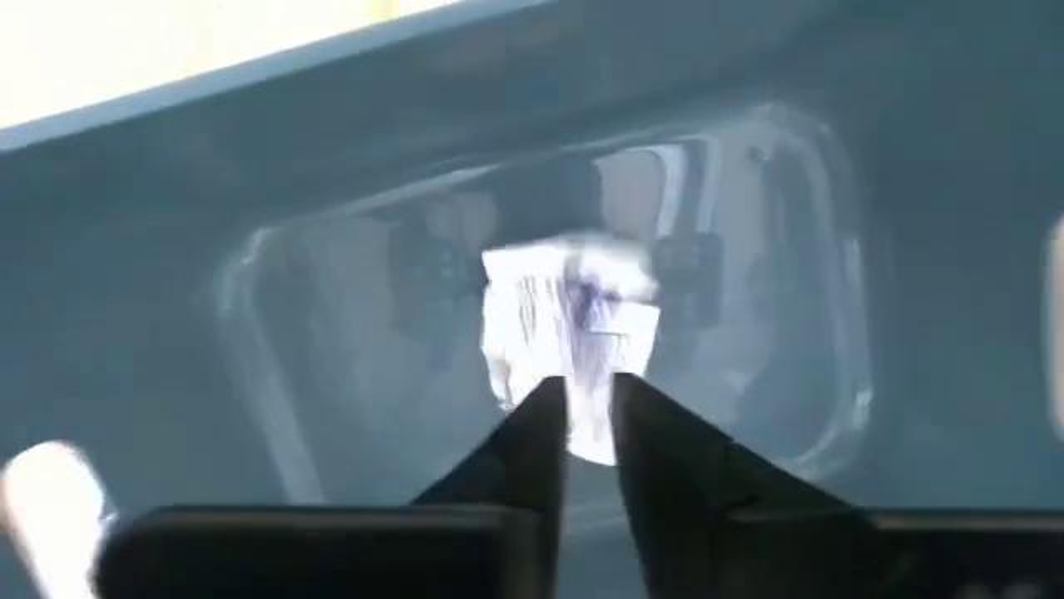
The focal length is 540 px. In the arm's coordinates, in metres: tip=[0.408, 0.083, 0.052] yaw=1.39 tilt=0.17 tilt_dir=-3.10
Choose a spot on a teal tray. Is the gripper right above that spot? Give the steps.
Teal tray: at (334, 283)
Spot straight below the gripper: (579, 341)
Offset right in the picture ≈ -0.068 m
Offset up in the picture ≈ 0.015 m
Picture right, in the arm's axes = (cos(yaw), sin(yaw)) = (cos(1.39), sin(1.39)) = (0.180, 0.984)
Picture up, in the arm's axes = (-sin(yaw), cos(yaw)) = (-0.984, 0.180)
Move = offset right * picture right + offset up * picture up = -0.068 * (0.180, 0.984) + 0.015 * (-0.984, 0.180) = (-0.027, -0.064) m
Target = tip + move = (0.408, 0.083) + (-0.027, -0.064) = (0.381, 0.019) m
Length of the move = sqrt((-0.027)^2 + (-0.064)^2) = 0.069 m
Lined up (within 0.02 m)? 0.069 >= 0.02, so no
